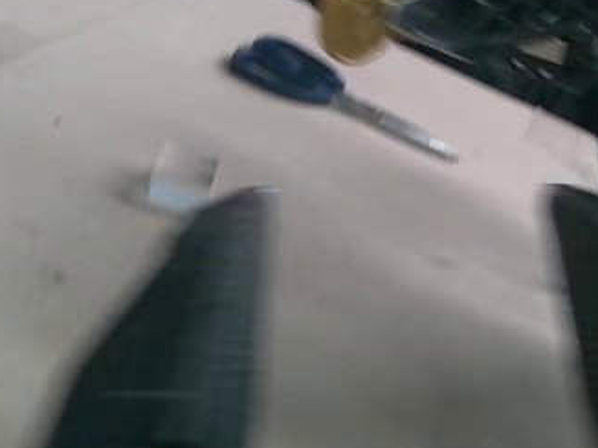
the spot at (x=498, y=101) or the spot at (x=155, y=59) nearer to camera The spot at (x=155, y=59) sits closer.
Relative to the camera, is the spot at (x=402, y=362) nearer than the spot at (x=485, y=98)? yes
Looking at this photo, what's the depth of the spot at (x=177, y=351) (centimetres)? It's roughly 6.8 cm from the lens.
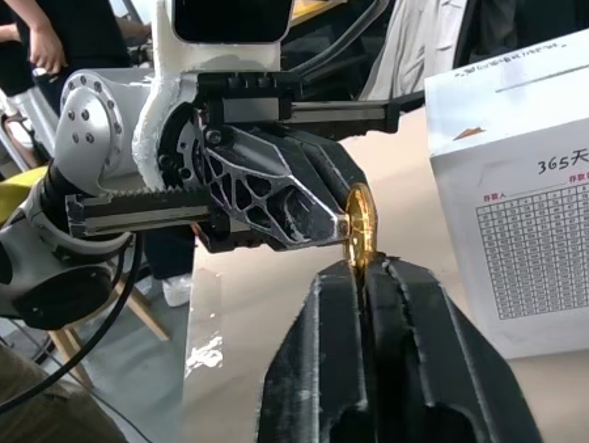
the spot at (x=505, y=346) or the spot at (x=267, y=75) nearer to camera The spot at (x=267, y=75) sits closer.
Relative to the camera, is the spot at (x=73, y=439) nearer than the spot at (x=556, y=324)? no
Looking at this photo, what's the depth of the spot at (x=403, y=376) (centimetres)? It's roughly 6.6 cm from the lens.
